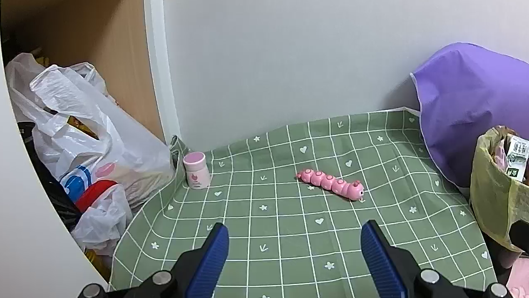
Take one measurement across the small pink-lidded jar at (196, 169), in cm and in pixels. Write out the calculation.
Real size ≈ 8.1 cm
Edges: (192, 152), (201, 189)
Size in pixels = √((201 - 192)² + (189 - 152)²) = 38 px
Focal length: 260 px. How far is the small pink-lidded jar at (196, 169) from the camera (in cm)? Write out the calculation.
Distance = focal length × real size / size in pixels = 260 × 8.1 / 38 = 55.4 cm
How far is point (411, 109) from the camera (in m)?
0.550
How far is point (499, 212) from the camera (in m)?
0.346
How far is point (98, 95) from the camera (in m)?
0.287
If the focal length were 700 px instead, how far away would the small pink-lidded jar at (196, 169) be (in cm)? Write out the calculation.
Distance = focal length × real size / size in pixels = 700 × 8.1 / 38 = 149.2 cm
